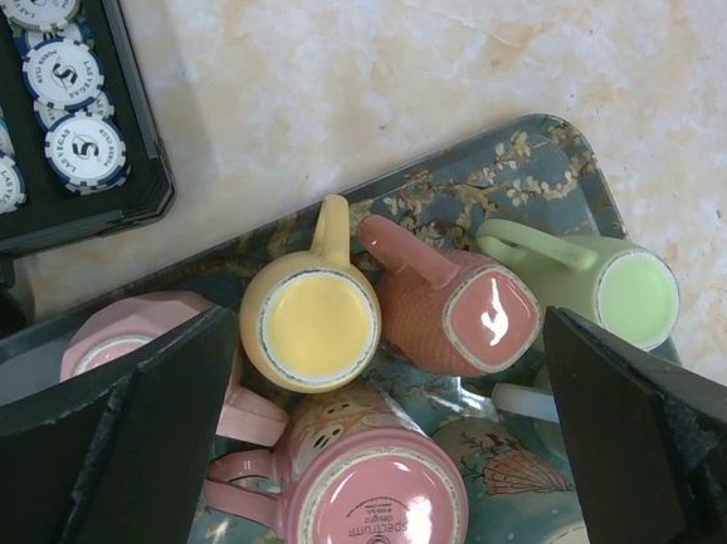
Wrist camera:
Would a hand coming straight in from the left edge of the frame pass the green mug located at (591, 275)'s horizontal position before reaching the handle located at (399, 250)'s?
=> no
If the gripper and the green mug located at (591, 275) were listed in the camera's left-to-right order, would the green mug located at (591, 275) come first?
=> no
